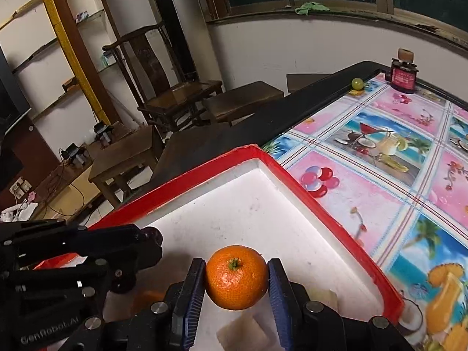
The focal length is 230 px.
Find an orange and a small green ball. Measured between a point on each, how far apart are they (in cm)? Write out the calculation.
Orange: at (236, 269), depth ≈ 10.5 cm
Small green ball: at (358, 85), depth ≈ 33.1 cm
Offset across the image ≈ 34.3 cm
Depth offset = 33.1 - 10.5 = 22.6 cm
Straight-line distance = sqrt(offset across the image^2 + depth offset^2) = sqrt(34.3^2 + 22.6^2) = 41.1 cm
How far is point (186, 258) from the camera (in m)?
0.190
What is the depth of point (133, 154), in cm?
94.2
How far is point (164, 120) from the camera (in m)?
1.192
